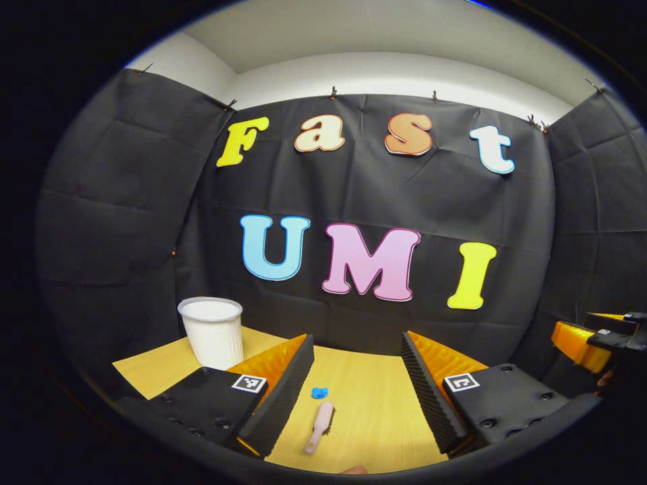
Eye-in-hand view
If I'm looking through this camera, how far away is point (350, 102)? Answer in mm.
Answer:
Maybe 867 millimetres.
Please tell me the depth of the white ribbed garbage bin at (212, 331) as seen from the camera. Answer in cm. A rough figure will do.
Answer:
It's about 55 centimetres away.
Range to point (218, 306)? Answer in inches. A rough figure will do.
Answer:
The camera is 27 inches from point (218, 306).
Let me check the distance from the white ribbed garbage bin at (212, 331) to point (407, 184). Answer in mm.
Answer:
911 millimetres
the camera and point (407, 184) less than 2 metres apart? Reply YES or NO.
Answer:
YES
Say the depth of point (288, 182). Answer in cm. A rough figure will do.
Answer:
The camera is 94 centimetres from point (288, 182).
